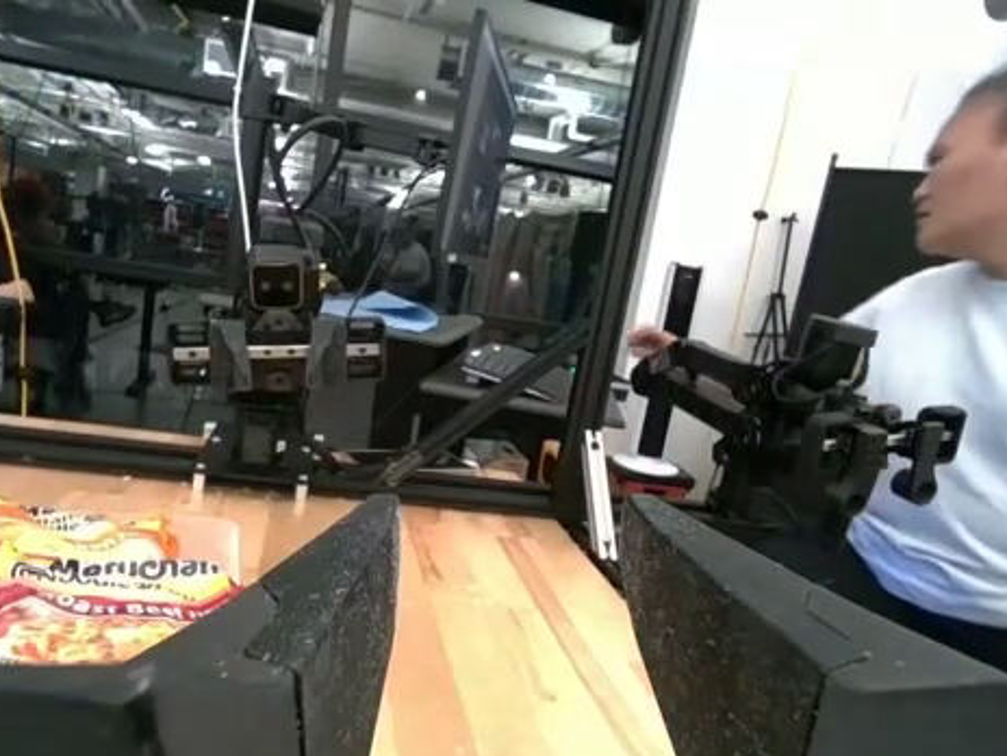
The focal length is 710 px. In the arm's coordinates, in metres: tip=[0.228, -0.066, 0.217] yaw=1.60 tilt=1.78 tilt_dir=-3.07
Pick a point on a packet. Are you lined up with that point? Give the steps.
Packet: pixel (24, 626)
Where the gripper would land if lowered straight down: below the picture
Offset right in the picture: about -0.181 m
Offset up in the picture: about 0.199 m
Picture right, in the arm's axes = (cos(yaw), sin(yaw)) = (cos(1.60), sin(1.60)) = (-0.029, 1.000)
Picture up, in the arm's axes = (-sin(yaw), cos(yaw)) = (-1.000, -0.029)
Move = offset right * picture right + offset up * picture up = -0.181 * (-0.029, 1.000) + 0.199 * (-1.000, -0.029) = (-0.194, -0.187) m
New position = tip + move = (0.228, -0.066) + (-0.194, -0.187) = (0.034, -0.253) m
Distance to move = sqrt((-0.194)^2 + (-0.187)^2) = 0.269 m
Lined up (within 0.02 m)? 0.269 >= 0.02, so no
